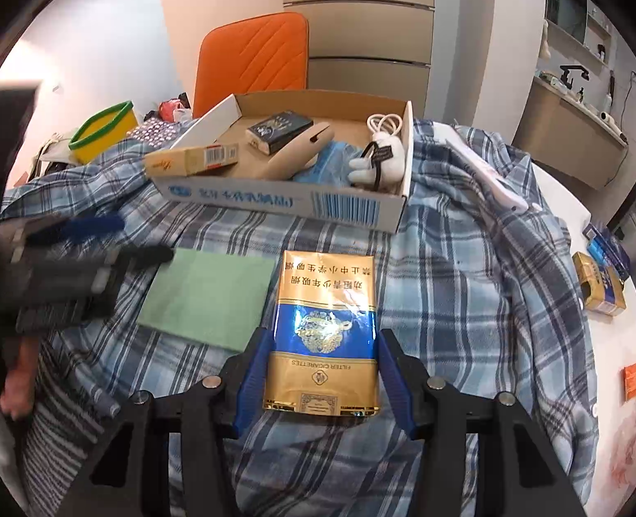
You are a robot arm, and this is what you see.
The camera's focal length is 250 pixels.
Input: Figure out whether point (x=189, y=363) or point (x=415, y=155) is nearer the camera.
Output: Point (x=189, y=363), by the look of it.
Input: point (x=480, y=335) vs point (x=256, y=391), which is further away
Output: Point (x=480, y=335), it's more distant.
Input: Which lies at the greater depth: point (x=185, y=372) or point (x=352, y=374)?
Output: Point (x=185, y=372) is deeper.
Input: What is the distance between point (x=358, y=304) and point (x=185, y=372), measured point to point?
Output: That's roughly 4.7 inches.
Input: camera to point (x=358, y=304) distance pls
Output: Around 4.8 inches.
